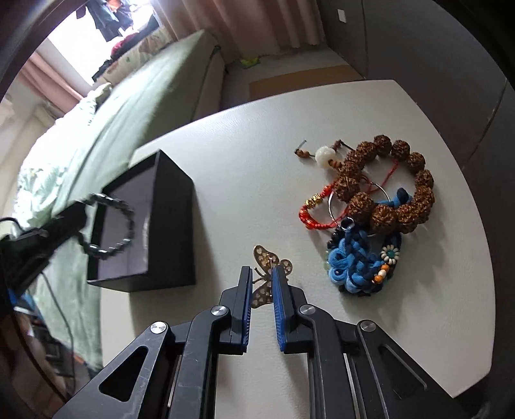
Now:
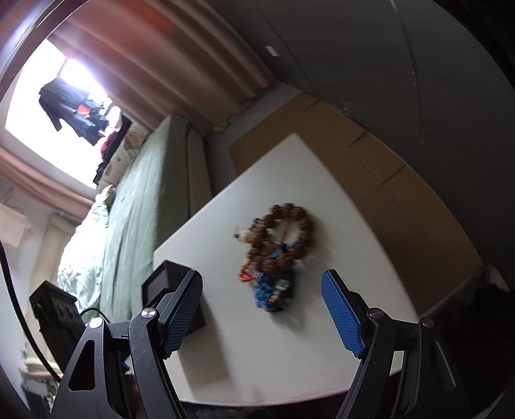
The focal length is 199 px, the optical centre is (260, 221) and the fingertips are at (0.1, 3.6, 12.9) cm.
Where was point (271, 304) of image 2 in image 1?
[376, 283]
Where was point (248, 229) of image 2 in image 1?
[332, 149]
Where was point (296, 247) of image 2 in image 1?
[423, 203]
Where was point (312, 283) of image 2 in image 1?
[418, 266]
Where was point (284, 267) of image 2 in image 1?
[404, 229]
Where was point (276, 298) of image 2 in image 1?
[383, 274]
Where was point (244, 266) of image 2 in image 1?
[308, 203]
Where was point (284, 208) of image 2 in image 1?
[396, 144]
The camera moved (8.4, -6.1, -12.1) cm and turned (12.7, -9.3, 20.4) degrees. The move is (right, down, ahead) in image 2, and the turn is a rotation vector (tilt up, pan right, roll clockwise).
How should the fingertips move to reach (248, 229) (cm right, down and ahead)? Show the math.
Match in image 1: (332, 149)
Lens distortion: small
Without the rotation = (332, 149) rotated by (-12.7, 9.3, -20.4) degrees = (341, 167)
Parallax in x = 341 - 248 = 93 px
Pixels from centre = 341 - 260 = 81 px
Depth = (focal length * move right - pixels from centre * move ahead) / parallax = (199 * 8.4 - 81 * (-12.1)) / 93 = (1671.6 - (-980.1)) / 93 = 2651.7 / 93 = 28.5 cm
Right of the camera = (x - centre x) * depth / focal length = (248 - 260) * 28.5 / 199 = -1.7 cm
Down from the camera = (y - centre y) * depth / focal length = (229 - 221) * 28.5 / 199 = 1.1 cm
Offset = (right, down, depth) - fingertips = (-1.7, 1.1, 28.5) - (0.1, 3.6, 12.9) = (-1.8, -2.5, 15.6) cm
If I closed now, would that point be between the fingertips? no
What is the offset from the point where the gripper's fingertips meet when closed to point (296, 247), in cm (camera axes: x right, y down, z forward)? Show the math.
Match in image 1: (423, 203)
Lens distortion: too large to triangulate
Depth by eye: about 21.3 cm
Right of the camera = (x - centre x) * depth / focal length = (296 - 260) * 21.3 / 199 = 3.9 cm
Down from the camera = (y - centre y) * depth / focal length = (247 - 221) * 21.3 / 199 = 2.8 cm
Offset = (right, down, depth) - fingertips = (3.9, 2.8, 21.3) - (0.1, 3.6, 12.9) = (3.8, -0.8, 8.4) cm
If I closed now, would that point be between the fingertips? no
